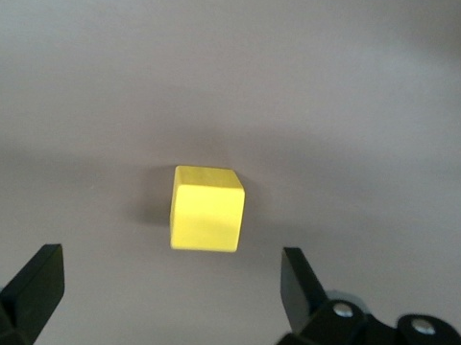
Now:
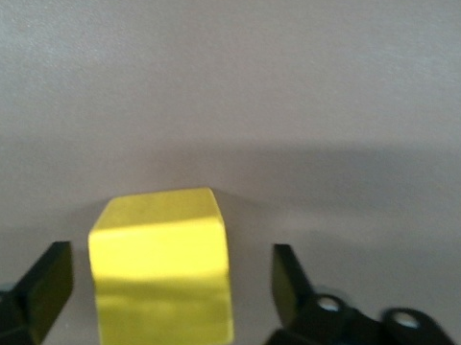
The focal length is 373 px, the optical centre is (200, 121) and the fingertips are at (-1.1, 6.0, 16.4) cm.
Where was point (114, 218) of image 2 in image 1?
[187, 179]
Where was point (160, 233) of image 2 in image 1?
[212, 193]
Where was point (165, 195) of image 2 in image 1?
[209, 170]
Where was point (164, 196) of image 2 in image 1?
[210, 171]
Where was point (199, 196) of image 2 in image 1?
[229, 175]
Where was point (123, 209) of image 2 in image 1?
[189, 174]
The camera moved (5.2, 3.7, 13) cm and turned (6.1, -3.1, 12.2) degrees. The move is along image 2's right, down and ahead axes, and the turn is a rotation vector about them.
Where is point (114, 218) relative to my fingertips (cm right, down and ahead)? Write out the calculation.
Same point in image 1: (187, 179)
Lens distortion: small
Without the rotation = (187, 179) rotated by (-6.1, 3.1, -12.2) degrees = (224, 220)
Parallax in x = 224 - 114 = 110 px
Pixels from centre = 224 - 200 = 24 px
Depth = (focal length * move right - pixels from centre * move ahead) / parallax = (373 * 5.2 - 24 * 13) / 110 = (1939.6 - 312) / 110 = 1627.6 / 110 = 14.8 cm
Right of the camera = (x - centre x) * depth / focal length = (114 - 200) * 14.8 / 373 = -3.4 cm
Down from the camera = (y - centre y) * depth / focal length = (218 - 121) * 14.8 / 373 = 3.8 cm
Offset = (right, down, depth) - fingertips = (-3.4, 3.8, 14.8) - (-1.1, 6.0, 16.4) = (-2.3, -2.2, -1.6) cm
Between the fingers? no
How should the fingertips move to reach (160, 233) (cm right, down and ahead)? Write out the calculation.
Same point in image 1: (212, 193)
Lens distortion: small
Without the rotation = (212, 193) rotated by (-6.1, 3.1, -12.2) degrees = (252, 229)
Parallax in x = 252 - 160 = 92 px
Pixels from centre = 252 - 200 = 52 px
Depth = (focal length * move right - pixels from centre * move ahead) / parallax = (373 * 5.2 - 52 * 13) / 92 = (1939.6 - 676) / 92 = 1263.6 / 92 = 13.7 cm
Right of the camera = (x - centre x) * depth / focal length = (160 - 200) * 13.7 / 373 = -1.5 cm
Down from the camera = (y - centre y) * depth / focal length = (233 - 121) * 13.7 / 373 = 4.1 cm
Offset = (right, down, depth) - fingertips = (-1.5, 4.1, 13.7) - (-1.1, 6.0, 16.4) = (-0.4, -1.9, -2.7) cm
Between the fingers? no
